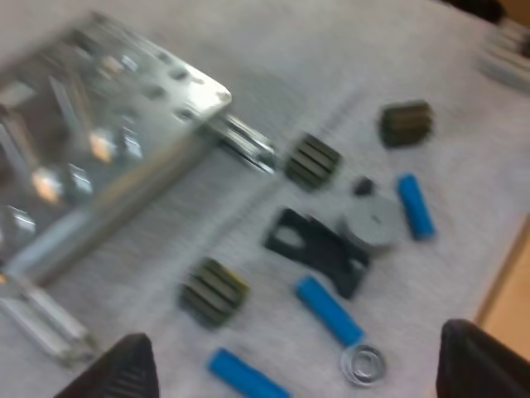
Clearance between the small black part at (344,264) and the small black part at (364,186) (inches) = 1.9
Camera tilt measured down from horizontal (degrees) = 57
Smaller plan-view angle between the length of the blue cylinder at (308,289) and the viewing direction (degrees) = 45
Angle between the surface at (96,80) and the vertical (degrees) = 88
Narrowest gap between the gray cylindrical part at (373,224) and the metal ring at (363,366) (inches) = 2.8
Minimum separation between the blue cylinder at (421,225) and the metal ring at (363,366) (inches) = 4.0
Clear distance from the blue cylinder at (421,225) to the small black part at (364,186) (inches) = 0.8
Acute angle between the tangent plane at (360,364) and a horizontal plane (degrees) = 2
